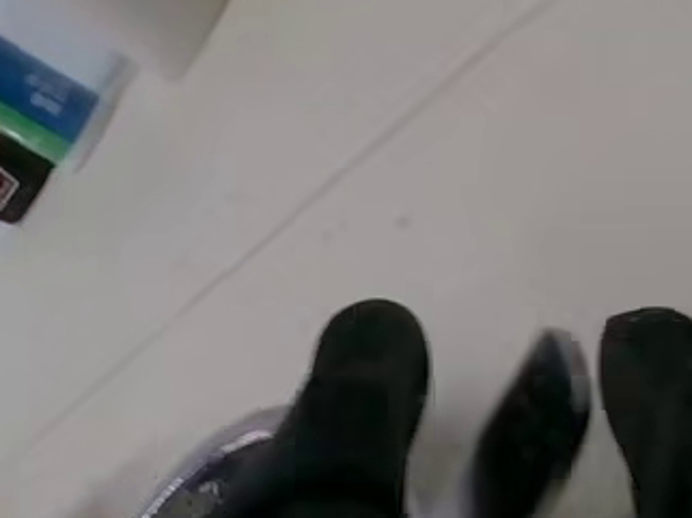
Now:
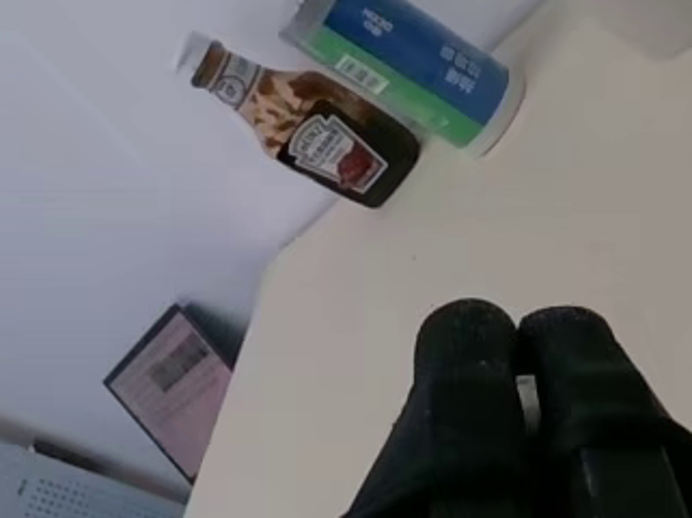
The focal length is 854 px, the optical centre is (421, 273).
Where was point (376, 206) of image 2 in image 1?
[14, 221]
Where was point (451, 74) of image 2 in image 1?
[36, 98]
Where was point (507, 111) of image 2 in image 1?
[94, 132]
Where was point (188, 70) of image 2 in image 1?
out of view
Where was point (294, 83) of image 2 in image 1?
out of view
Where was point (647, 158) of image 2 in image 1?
[143, 155]
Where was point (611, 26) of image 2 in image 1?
[128, 54]
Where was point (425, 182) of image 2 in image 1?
[45, 196]
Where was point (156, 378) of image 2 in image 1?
out of view
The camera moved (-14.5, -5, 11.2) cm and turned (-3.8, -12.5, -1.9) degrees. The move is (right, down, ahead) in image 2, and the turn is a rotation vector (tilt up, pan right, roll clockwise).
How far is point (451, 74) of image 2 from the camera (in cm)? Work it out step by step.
Same point in image 1: (36, 98)
Lens distortion: small
Corrected for the turn = (36, 98) rotated by (3.8, 12.5, 1.9) degrees = (245, 43)
Parallax in x = 245 - 451 = -206 px
Pixels from centre = 245 - 421 = -176 px
Depth = (focal length * move right - pixels from centre * move ahead) / parallax = (854 * (-14.5) - (-176) * 11.2) / (-206) = (-12383 - (-1971.2)) / (-206) = -10411.8 / (-206) = 50.5 cm
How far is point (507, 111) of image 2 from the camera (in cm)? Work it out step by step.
Same point in image 1: (94, 132)
Lens distortion: small
Corrected for the turn = (94, 132) rotated by (3.8, 12.5, 1.9) degrees = (297, 75)
Parallax in x = 297 - 507 = -210 px
Pixels from centre = 297 - 421 = -124 px
Depth = (focal length * move right - pixels from centre * move ahead) / parallax = (854 * (-14.5) - (-124) * 11.2) / (-210) = (-12383 - (-1388.8)) / (-210) = -10994.2 / (-210) = 52.4 cm
